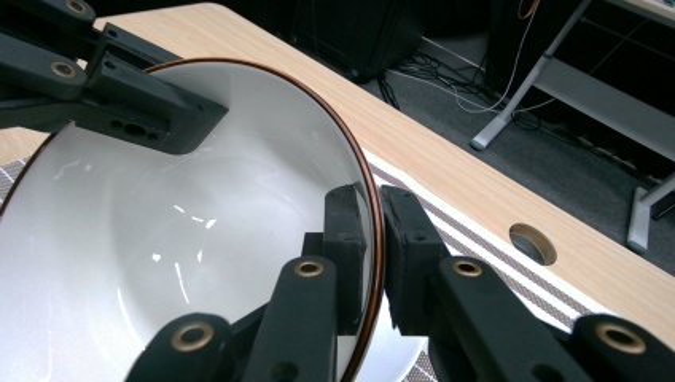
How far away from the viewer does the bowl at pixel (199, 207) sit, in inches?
5.5 in

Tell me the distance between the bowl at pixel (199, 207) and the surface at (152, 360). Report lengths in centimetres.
9.8 cm

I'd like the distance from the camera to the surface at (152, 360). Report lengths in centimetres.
4.8 cm

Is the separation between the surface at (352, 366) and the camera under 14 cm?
yes

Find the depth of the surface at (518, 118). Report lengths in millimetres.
1944 mm

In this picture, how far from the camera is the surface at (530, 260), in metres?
0.323 m

